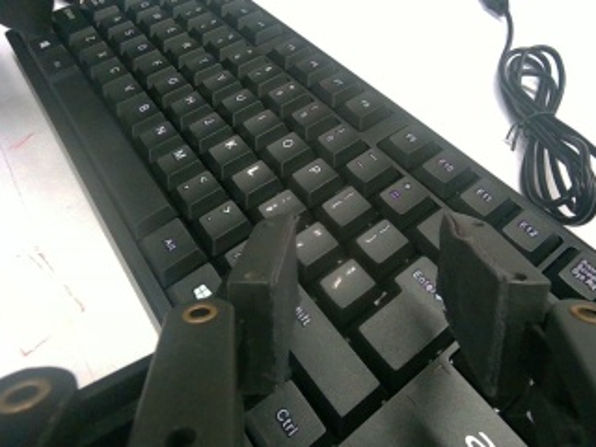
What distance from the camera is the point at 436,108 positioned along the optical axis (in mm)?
203

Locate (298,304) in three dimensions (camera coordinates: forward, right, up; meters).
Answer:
(0.125, 0.001, -0.025)

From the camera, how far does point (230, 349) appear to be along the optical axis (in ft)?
0.209

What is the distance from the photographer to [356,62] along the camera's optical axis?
230 millimetres

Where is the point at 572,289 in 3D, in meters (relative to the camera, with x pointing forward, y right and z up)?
(0.117, 0.084, -0.020)

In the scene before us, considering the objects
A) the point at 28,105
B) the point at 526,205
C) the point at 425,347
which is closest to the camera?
the point at 425,347

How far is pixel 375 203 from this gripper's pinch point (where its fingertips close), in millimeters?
40

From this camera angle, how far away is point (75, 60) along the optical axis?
22.5 cm

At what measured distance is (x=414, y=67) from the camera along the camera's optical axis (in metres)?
0.223

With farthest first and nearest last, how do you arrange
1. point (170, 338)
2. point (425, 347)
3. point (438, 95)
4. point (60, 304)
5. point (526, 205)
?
point (438, 95), point (60, 304), point (526, 205), point (425, 347), point (170, 338)

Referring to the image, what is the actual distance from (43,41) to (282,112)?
150mm

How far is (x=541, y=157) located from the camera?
0.561 ft

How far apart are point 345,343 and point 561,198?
0.102 meters

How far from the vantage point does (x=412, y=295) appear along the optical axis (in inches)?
4.83

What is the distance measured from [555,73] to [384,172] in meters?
0.135

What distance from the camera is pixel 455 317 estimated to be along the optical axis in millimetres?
87

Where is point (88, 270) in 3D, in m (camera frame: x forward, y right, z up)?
(0.165, -0.081, -0.019)

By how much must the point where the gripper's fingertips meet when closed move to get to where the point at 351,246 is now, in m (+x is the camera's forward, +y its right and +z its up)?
(0.027, 0.000, -0.002)

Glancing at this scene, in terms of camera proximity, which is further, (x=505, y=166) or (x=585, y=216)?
(x=505, y=166)

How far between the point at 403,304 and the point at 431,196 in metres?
0.044

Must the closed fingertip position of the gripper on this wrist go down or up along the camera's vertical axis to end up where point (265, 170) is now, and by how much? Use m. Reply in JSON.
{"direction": "up", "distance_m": 0.027}

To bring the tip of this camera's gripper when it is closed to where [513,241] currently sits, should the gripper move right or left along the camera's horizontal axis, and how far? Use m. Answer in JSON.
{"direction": "right", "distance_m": 0.053}

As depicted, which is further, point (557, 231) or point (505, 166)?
point (505, 166)

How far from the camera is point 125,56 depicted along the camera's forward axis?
0.218 m

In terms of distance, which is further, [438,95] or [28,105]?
[28,105]

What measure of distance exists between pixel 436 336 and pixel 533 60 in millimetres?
176

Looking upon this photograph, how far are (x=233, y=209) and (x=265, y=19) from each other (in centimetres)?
13.1
